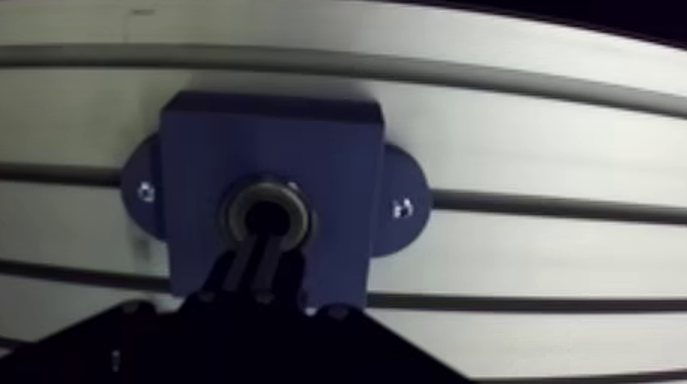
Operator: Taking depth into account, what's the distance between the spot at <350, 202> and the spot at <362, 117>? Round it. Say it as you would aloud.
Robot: three centimetres
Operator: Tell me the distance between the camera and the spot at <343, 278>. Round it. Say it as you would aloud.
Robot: twenty-one centimetres
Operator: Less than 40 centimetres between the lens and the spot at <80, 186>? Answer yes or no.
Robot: yes
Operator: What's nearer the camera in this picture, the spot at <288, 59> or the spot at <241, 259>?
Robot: the spot at <241, 259>
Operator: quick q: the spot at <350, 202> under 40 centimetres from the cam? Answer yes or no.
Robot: yes
